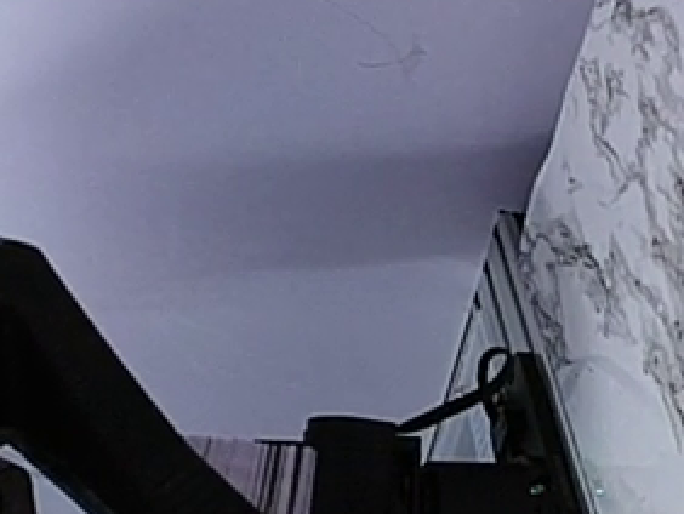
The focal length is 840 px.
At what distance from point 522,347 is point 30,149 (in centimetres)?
33.6

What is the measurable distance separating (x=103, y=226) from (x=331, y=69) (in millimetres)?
193

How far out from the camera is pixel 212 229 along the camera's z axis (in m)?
0.565

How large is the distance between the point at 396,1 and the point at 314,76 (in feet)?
0.223

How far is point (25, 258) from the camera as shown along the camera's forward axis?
10.8 cm

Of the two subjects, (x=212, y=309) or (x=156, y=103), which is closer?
(x=156, y=103)

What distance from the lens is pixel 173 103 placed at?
506 mm

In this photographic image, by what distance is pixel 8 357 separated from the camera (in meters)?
0.100

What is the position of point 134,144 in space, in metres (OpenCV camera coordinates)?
(-0.133, -0.072, 0.522)

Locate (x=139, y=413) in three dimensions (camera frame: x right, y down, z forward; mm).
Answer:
(-23, 17, 90)

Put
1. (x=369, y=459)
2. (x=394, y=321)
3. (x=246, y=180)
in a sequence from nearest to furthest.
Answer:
(x=369, y=459) < (x=246, y=180) < (x=394, y=321)

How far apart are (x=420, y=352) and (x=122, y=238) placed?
243 mm

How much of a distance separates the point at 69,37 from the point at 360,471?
0.304 metres

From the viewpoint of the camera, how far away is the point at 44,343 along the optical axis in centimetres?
9.6

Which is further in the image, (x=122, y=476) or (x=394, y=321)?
(x=394, y=321)

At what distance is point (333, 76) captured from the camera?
0.500m

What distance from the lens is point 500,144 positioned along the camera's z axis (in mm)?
531

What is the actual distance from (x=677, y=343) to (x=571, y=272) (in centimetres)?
12.3

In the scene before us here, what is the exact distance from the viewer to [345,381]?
66.4cm

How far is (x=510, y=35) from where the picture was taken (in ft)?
1.589

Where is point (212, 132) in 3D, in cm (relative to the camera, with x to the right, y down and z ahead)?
(-8.2, -7.8, 52.0)

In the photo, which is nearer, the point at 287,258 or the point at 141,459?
the point at 141,459

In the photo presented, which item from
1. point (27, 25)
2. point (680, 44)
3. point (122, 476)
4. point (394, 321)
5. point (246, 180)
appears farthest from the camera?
point (394, 321)
